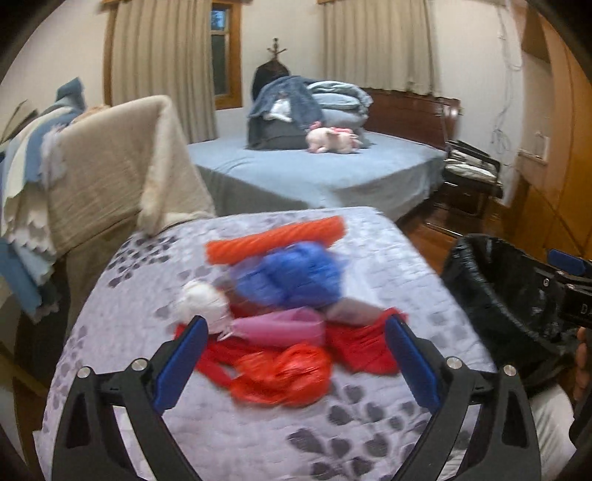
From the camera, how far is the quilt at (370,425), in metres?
0.148 metres
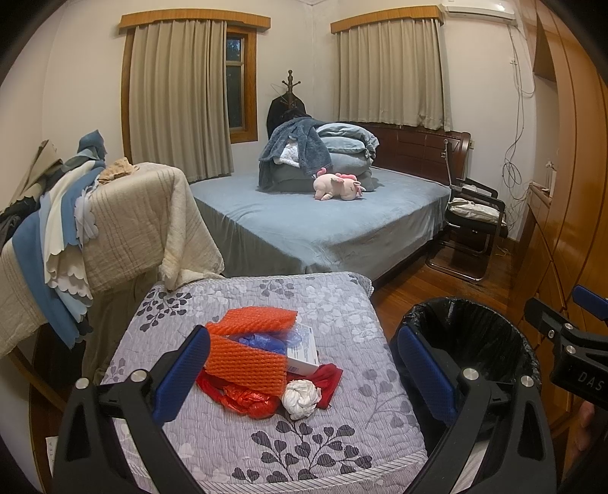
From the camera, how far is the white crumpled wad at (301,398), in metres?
0.288 metres
